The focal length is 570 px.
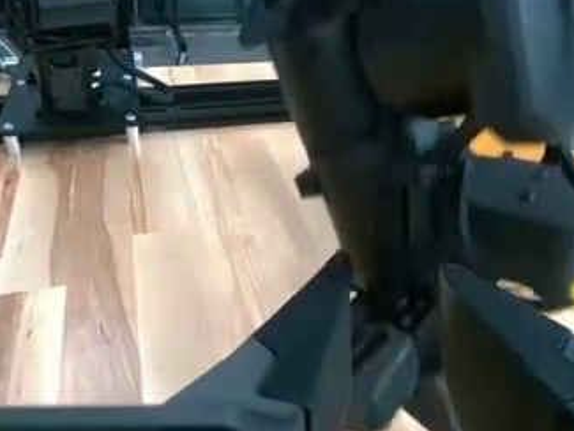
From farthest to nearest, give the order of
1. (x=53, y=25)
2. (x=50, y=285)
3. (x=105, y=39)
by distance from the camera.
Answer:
(x=105, y=39) > (x=53, y=25) > (x=50, y=285)

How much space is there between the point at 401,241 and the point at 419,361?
0.044 m

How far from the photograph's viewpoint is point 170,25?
3467mm

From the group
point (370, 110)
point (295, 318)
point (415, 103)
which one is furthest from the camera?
point (370, 110)

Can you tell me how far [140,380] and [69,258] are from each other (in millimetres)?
129

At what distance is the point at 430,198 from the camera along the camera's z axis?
0.206 meters

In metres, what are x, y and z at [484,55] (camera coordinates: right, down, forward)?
(0.052, -0.042, 0.145)

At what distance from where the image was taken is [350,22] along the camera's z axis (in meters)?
0.183

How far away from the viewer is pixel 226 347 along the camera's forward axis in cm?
36.2

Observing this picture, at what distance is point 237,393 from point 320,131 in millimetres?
156

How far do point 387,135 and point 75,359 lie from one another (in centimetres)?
24.7

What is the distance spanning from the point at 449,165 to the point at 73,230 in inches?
13.26

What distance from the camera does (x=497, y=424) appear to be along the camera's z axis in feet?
0.243

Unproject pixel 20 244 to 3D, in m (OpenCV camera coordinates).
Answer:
(-0.193, 0.021, 0.440)

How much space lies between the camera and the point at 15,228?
0.457m

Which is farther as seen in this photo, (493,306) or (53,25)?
(53,25)

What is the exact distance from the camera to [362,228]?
22.0 centimetres

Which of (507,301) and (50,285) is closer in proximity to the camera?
(507,301)

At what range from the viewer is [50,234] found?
45.4cm

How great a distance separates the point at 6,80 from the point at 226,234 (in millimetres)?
397

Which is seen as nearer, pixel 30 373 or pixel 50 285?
pixel 30 373

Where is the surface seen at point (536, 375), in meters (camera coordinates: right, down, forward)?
(0.028, 0.018, 0.063)

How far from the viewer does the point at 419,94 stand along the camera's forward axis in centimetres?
17.3
